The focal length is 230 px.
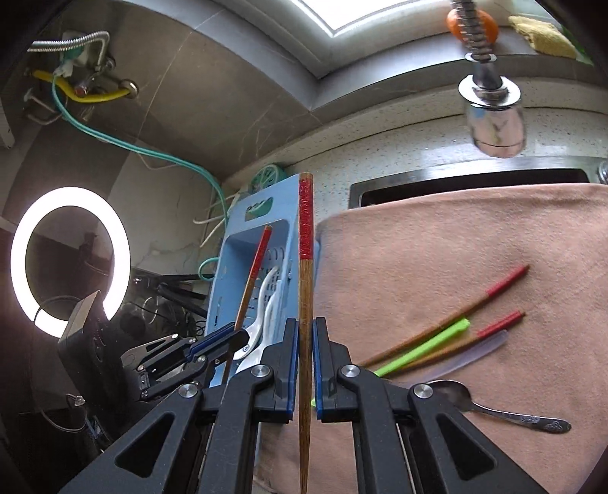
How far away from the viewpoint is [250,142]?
0.423 metres

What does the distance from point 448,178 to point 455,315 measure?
0.170 metres

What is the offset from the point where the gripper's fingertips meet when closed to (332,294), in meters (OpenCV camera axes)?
(0.028, -0.003, 0.129)

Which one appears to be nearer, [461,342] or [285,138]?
[461,342]

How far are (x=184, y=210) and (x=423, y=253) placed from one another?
20.82 inches

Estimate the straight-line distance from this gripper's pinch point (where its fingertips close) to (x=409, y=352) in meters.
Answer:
0.112

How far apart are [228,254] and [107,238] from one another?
250mm

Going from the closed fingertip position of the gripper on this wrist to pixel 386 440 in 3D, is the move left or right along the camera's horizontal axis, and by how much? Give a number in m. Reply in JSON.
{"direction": "right", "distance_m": 0.020}

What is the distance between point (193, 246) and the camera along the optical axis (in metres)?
0.536

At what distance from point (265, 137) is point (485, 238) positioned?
40.4cm

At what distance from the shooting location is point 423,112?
25.5 cm

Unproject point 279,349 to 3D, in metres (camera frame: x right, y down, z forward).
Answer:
(-0.011, 0.037, 0.097)

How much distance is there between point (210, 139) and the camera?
419mm

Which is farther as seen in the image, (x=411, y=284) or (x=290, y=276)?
(x=290, y=276)

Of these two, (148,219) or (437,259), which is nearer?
(437,259)

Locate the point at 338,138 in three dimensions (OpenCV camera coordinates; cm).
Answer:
(5.6, -21.5, 36.0)

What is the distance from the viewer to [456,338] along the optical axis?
0.158m

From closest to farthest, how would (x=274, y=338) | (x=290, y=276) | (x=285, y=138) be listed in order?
1. (x=274, y=338)
2. (x=290, y=276)
3. (x=285, y=138)

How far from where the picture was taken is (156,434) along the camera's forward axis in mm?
45

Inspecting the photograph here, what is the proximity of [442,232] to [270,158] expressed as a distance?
1.239 ft

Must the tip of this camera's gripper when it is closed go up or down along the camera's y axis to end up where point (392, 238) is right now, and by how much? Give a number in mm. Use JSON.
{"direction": "up", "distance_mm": 63}

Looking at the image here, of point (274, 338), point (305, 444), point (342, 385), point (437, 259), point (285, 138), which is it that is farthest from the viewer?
point (285, 138)

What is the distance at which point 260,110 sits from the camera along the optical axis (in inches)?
13.07

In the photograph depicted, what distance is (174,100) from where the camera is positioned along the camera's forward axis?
0.300m

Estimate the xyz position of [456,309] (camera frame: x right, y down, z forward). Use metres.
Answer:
(0.128, 0.038, 0.166)

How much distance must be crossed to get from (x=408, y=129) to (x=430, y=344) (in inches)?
11.86

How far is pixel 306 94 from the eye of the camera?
31.9 cm
